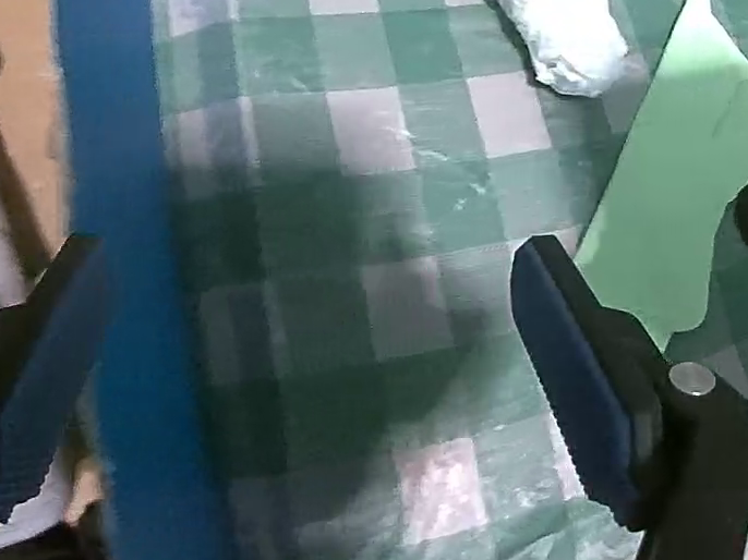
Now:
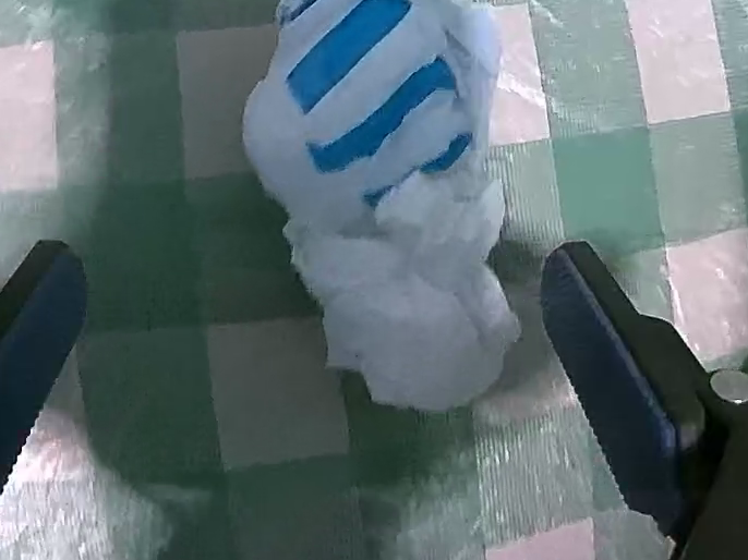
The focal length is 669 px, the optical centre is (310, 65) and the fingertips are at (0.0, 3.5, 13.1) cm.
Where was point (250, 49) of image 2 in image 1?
out of view
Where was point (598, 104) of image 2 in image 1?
out of view
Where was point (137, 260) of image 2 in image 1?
[427, 47]
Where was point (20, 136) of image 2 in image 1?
out of view
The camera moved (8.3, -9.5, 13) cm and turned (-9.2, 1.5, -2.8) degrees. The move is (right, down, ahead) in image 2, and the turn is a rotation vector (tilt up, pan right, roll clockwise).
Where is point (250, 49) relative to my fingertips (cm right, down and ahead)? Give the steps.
Same point in image 1: out of view, so can't triangulate
Depth: about 15.9 cm
Right of the camera = (x - centre x) * depth / focal length = (250 - 310) * 15.9 / 669 = -1.4 cm
Down from the camera = (y - centre y) * depth / focal length = (49 - 65) * 15.9 / 669 = -0.4 cm
Offset = (right, down, depth) - fingertips = (-1.4, -0.4, 15.9) - (0.0, 3.5, 13.1) = (-1.4, -3.9, 2.8) cm
Between the fingers? no
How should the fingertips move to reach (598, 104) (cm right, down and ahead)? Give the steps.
Same point in image 1: out of view, so can't triangulate
Depth: about 16.2 cm
Right of the camera: about 7.5 cm
Down from the camera: about 1.0 cm
Offset = (right, down, depth) - fingertips = (7.5, 1.0, 16.2) - (0.0, 3.5, 13.1) = (7.5, -2.5, 3.1) cm
Between the fingers? no
